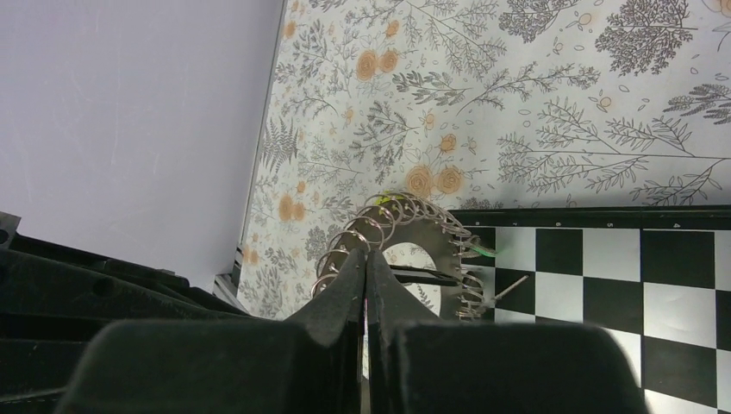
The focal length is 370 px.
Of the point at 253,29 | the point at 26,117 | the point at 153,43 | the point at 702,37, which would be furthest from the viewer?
the point at 253,29

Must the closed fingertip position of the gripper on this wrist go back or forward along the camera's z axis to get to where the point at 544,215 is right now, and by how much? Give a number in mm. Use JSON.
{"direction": "forward", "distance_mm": 149}

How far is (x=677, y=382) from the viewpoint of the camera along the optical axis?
0.772 ft

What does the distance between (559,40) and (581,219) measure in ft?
0.51

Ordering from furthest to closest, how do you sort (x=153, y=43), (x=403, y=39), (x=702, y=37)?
1. (x=153, y=43)
2. (x=403, y=39)
3. (x=702, y=37)

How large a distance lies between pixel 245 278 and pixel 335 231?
0.29 meters

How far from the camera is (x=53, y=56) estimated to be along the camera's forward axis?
0.54m

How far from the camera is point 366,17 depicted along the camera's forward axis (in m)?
0.49

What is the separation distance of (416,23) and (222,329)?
1.501 feet

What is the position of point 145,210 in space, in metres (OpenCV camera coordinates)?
(-0.417, -0.002, 0.690)

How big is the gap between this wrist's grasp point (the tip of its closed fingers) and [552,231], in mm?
205

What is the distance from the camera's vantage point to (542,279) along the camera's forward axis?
0.30 metres

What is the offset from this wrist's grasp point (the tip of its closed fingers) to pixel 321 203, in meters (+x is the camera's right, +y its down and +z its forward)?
(-0.069, -0.030, 0.398)

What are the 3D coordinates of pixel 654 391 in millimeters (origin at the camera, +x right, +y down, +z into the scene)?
(188, 119, 243)

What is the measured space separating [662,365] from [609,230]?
3.62 inches

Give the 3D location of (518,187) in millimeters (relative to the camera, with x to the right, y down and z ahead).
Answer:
(135, -21, 336)

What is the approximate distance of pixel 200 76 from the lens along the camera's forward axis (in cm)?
67.7

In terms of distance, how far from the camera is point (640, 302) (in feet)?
0.82

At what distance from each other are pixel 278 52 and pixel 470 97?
1.373ft

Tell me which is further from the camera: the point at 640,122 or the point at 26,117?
the point at 26,117

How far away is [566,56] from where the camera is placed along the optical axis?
1.013 feet

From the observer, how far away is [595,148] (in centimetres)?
29.1

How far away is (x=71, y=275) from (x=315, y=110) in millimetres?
459

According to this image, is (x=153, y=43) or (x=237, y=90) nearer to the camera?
(x=153, y=43)

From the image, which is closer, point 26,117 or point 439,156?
point 439,156

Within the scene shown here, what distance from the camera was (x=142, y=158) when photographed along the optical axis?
25.96 inches

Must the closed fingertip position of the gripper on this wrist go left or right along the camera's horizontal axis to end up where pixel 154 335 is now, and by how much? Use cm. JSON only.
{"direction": "left", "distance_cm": 1.9}
